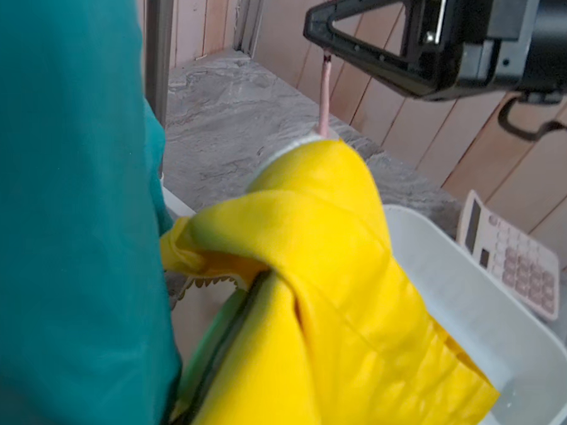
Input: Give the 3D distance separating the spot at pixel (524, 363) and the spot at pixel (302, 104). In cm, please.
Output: 47.0
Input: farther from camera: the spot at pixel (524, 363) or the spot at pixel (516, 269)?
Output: spot at pixel (516, 269)
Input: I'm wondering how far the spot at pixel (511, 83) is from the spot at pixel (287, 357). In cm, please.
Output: 20.1
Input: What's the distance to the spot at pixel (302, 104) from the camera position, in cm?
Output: 74.5
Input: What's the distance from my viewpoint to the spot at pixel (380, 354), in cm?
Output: 12.2
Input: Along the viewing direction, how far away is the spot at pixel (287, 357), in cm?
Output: 8.3
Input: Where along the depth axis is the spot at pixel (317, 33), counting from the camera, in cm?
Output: 25.3
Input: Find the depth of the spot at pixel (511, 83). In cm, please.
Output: 23.1
